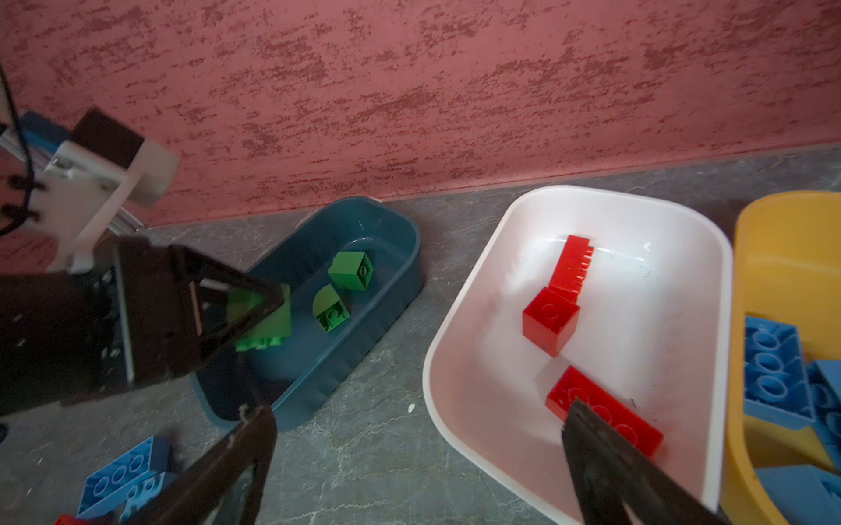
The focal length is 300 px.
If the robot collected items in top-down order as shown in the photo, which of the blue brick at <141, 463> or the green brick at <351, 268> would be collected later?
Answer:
The blue brick.
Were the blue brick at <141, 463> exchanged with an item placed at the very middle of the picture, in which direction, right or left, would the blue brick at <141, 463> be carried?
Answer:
Right.
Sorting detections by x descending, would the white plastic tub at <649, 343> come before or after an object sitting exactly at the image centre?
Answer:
Before.
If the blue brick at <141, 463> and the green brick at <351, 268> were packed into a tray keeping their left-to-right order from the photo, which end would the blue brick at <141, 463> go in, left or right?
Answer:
Left.
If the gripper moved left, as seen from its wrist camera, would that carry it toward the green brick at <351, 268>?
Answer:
Yes.
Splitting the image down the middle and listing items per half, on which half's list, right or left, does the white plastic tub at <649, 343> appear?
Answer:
Right.
